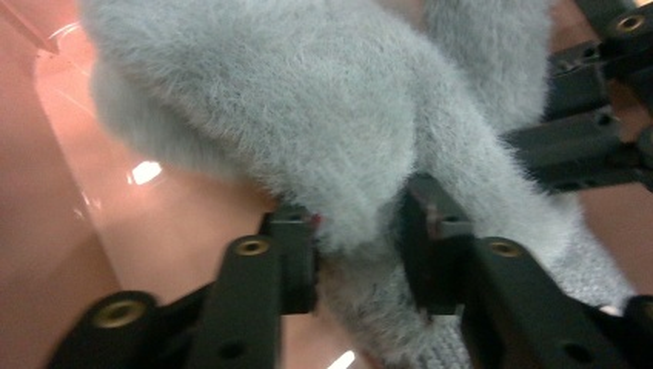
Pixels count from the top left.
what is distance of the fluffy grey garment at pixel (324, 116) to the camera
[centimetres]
It's about 8.6 centimetres away.
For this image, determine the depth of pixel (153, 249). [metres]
Looks like 0.142 metres.
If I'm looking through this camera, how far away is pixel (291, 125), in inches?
Pixel (291, 125) sits about 3.4 inches away.
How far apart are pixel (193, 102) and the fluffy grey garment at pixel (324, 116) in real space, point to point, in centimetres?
~3.3 centimetres
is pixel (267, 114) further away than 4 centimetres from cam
yes
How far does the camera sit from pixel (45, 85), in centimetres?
The depth is 14.8 centimetres.
